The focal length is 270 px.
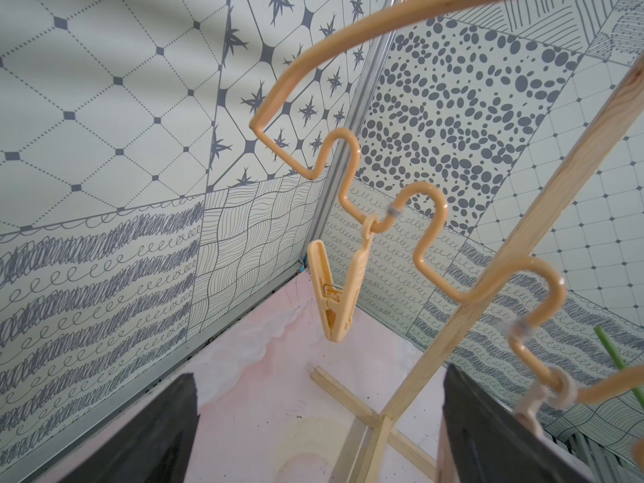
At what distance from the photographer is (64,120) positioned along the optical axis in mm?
199

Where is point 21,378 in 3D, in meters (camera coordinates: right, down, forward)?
(-0.290, 0.124, 0.262)

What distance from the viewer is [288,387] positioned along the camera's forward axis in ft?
1.524

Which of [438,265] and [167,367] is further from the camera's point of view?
[438,265]

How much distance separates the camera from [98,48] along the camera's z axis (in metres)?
0.196

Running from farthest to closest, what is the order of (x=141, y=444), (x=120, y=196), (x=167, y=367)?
(x=167, y=367), (x=120, y=196), (x=141, y=444)

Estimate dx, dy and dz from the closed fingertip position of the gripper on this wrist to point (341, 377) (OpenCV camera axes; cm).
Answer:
(3.5, 19.1, 41.8)

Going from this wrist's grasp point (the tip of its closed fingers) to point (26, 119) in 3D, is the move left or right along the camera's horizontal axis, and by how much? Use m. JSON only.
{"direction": "left", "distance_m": 0.202}

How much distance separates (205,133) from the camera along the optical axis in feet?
1.023

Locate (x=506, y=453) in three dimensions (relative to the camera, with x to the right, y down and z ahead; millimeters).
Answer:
(45, 49, 68)

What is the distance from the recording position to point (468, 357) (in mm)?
680

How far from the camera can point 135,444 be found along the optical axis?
67 millimetres

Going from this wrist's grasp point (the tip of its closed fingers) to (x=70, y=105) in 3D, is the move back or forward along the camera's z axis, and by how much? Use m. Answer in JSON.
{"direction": "forward", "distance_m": 0.102}

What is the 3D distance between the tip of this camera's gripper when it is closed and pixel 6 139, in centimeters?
25.2

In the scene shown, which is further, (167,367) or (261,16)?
(167,367)

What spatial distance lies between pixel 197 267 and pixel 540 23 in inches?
26.52

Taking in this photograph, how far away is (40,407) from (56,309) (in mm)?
126

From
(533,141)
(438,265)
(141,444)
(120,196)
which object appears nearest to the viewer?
(141,444)

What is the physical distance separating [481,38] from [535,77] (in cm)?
11.6

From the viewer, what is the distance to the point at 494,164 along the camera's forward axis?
0.534 meters

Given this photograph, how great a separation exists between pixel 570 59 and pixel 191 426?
26.26 inches

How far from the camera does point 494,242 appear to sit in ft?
1.892

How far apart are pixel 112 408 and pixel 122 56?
399 mm

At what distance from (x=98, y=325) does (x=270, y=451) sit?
0.884 ft

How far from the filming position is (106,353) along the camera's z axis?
337 millimetres

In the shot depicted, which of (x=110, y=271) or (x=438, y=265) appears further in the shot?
(x=438, y=265)

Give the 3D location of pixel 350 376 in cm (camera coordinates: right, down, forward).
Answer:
(5.4, 24.1, 52.1)
